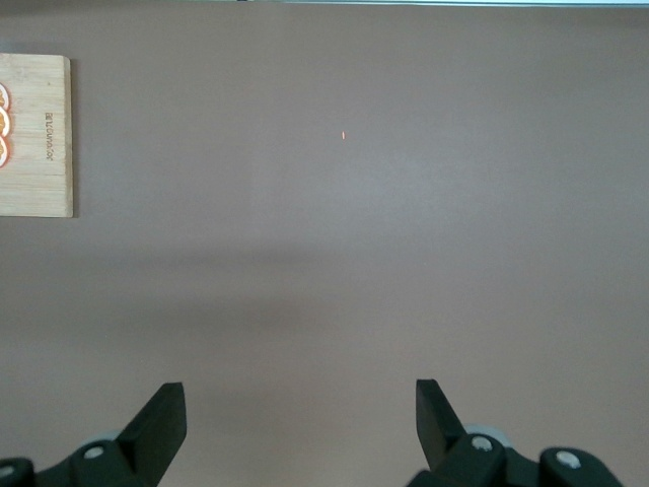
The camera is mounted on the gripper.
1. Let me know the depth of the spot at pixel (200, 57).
58.6 centimeters
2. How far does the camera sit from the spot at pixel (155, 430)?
12.4 centimeters
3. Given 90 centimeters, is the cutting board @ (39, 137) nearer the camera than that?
Yes
